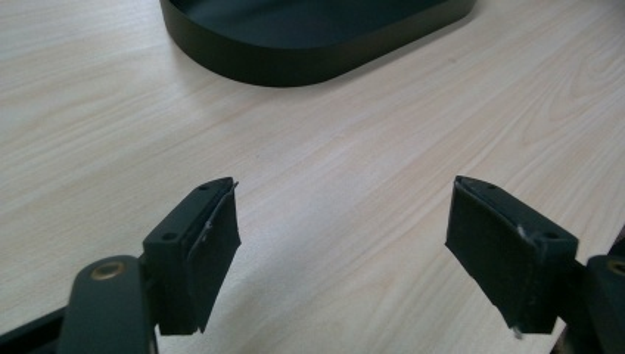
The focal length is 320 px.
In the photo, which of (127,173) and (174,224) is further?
(127,173)

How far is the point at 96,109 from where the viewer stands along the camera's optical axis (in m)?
0.170

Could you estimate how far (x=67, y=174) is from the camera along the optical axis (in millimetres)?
150

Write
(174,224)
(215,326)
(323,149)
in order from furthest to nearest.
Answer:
(323,149) → (215,326) → (174,224)

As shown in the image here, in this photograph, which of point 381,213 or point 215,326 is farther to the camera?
point 381,213

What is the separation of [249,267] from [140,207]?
0.059 meters

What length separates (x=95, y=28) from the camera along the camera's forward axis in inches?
7.84

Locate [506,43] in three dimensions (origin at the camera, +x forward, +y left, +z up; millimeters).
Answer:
(270, -165, 114)

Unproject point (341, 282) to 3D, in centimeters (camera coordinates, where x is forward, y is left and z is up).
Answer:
(14.7, -1.3, -4.8)

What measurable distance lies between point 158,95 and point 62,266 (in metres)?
0.099

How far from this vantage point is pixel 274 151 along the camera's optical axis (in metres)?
0.177

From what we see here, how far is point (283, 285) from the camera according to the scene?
0.465ft

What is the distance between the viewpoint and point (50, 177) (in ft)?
0.486

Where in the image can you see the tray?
(310, 44)

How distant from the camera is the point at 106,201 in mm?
147

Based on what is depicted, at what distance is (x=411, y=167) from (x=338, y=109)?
57 millimetres

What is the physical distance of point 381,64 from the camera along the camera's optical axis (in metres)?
0.229

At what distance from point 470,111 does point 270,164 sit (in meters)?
0.145
